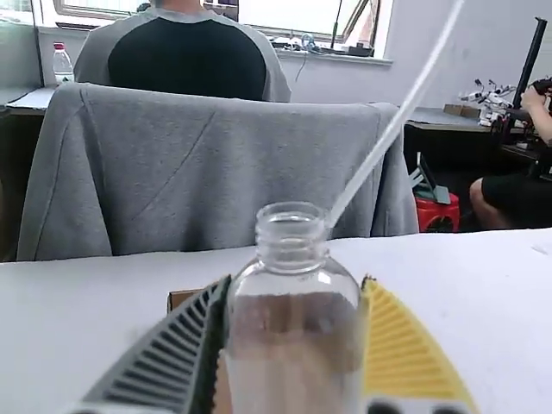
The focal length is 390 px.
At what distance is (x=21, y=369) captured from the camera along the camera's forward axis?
1.021 feet

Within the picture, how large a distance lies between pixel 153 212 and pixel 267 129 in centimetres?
18.3

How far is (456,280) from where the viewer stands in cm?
48.7

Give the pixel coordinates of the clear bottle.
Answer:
(293, 250)

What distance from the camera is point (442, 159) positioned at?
1.649 metres

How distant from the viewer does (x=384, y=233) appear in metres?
0.637

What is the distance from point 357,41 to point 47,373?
255.4 cm

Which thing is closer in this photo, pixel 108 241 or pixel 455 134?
pixel 108 241

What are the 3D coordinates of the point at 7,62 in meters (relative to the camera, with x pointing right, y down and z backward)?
(-0.949, -0.519, -1.367)

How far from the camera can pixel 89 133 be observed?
45.7cm

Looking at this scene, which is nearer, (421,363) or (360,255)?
(421,363)

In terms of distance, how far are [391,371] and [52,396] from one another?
29.8cm

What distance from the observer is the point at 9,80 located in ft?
4.531

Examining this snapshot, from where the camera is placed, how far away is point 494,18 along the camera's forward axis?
246.0 centimetres

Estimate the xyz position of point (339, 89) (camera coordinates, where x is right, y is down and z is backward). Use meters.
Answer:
(0.394, -0.761, -2.461)

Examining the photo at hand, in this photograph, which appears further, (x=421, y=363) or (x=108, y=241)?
(x=108, y=241)

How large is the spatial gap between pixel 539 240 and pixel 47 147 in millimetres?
693

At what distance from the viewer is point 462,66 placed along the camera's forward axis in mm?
2532
